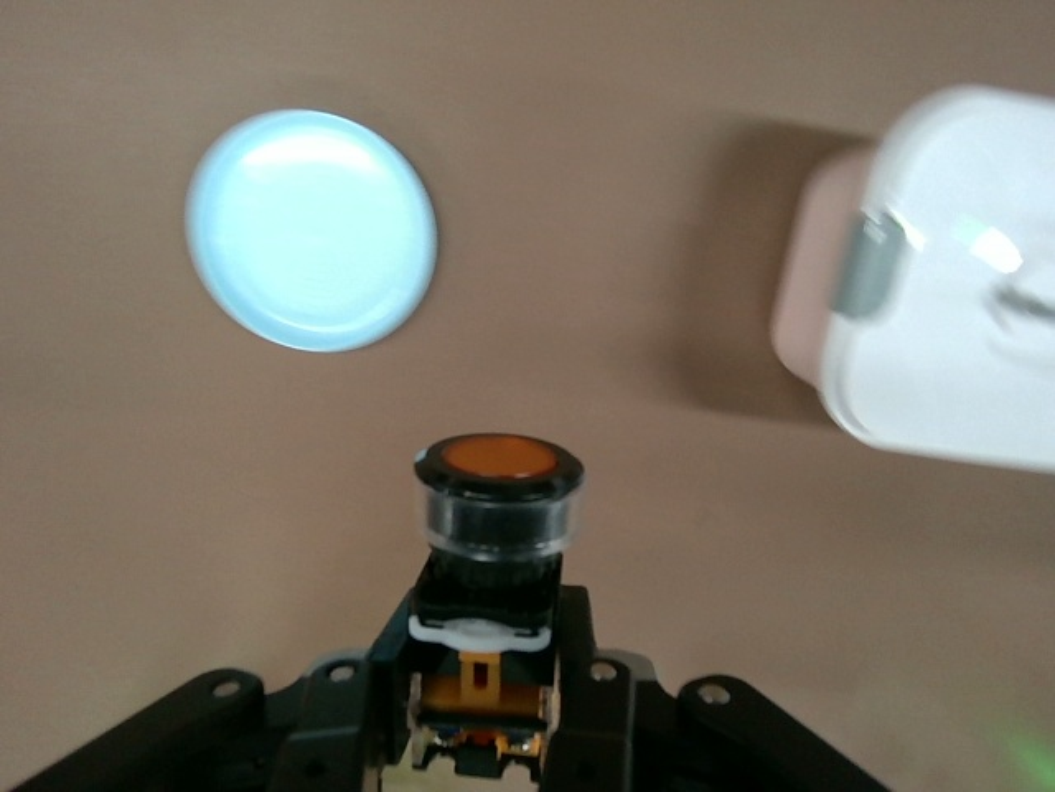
Let's figure out how wide the blue plate is. I need it in centimetres. Digits only. -> 20.1
How far from the camera would you say the box is (centimetres)? Digits only. -> 42.5
Tell me how far it is between the box at (940, 279) and the switch at (497, 495). I need it in centimetres. Digits only. -> 42.9
When you look at this photo, can you tell me which of the two, the blue plate or the switch, is positioned farther away from the camera that took it? -> blue plate
